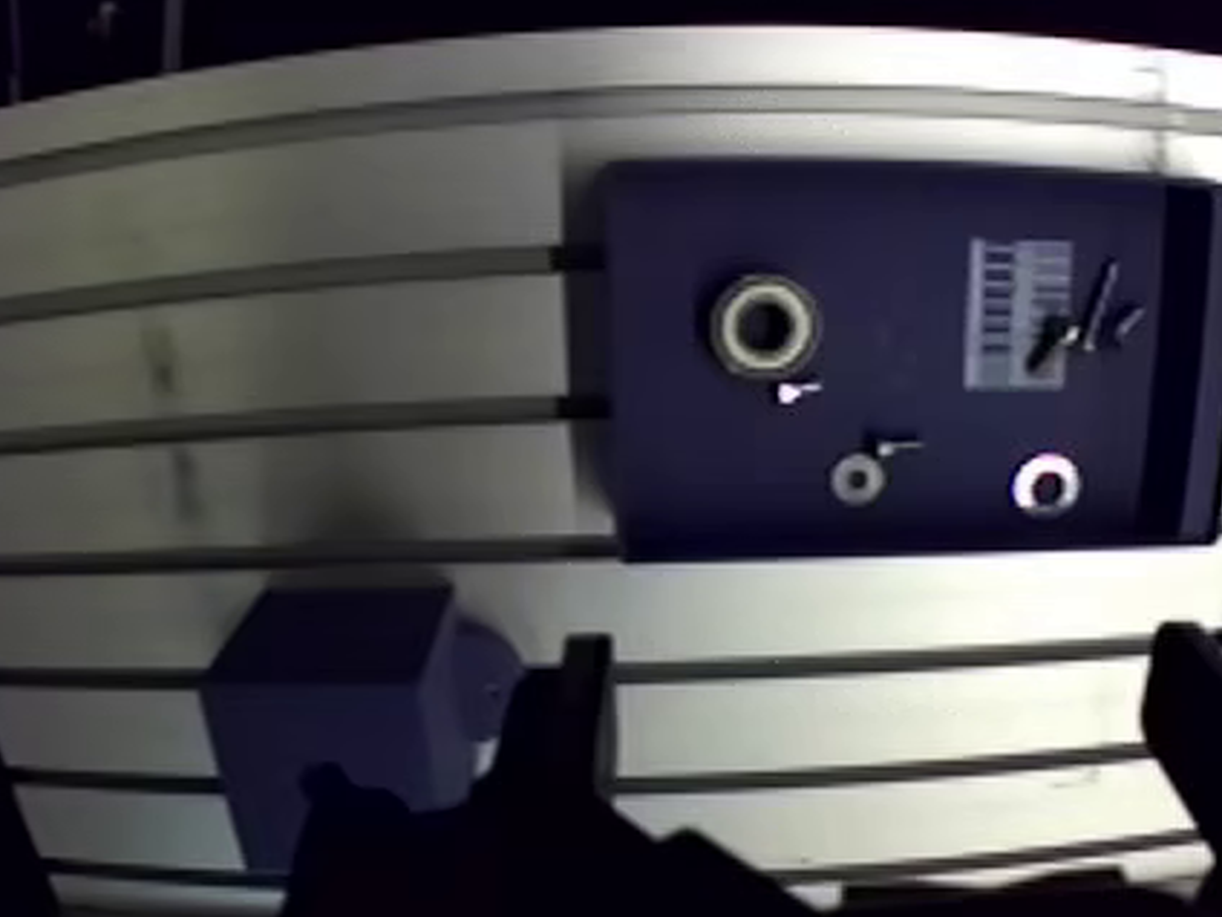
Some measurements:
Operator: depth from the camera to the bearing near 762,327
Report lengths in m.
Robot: 0.35 meters
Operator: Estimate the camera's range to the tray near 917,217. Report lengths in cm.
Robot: 34 centimeters
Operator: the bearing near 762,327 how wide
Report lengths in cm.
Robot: 3 centimeters
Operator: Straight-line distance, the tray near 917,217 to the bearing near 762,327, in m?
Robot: 0.06 meters
